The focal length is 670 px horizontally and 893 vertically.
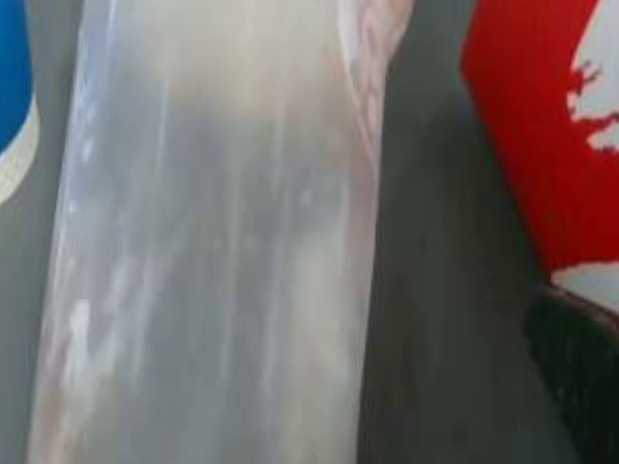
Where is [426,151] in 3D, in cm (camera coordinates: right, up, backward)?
(3.4, 1.8, -21.6)

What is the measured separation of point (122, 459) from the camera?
0.318ft

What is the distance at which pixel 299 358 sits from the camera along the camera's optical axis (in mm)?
112

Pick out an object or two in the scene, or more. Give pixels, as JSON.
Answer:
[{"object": "clear cup", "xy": [214, 251]}]

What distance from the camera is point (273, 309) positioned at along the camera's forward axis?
11.2cm

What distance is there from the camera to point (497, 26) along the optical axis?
0.642 ft

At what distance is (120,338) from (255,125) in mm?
39

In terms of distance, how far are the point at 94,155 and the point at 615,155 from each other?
4.20 inches

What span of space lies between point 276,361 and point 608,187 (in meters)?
0.084

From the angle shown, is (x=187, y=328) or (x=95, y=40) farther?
(x=95, y=40)

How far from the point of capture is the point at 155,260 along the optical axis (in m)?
0.110

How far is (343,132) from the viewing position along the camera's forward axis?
13.3cm

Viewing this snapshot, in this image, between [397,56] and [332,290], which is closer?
[332,290]

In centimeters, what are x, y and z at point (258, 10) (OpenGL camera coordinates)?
(-1.0, 3.2, -13.2)

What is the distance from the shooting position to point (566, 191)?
0.169 m

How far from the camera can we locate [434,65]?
0.781 ft

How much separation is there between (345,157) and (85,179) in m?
0.050

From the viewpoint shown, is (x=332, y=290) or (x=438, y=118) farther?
(x=438, y=118)
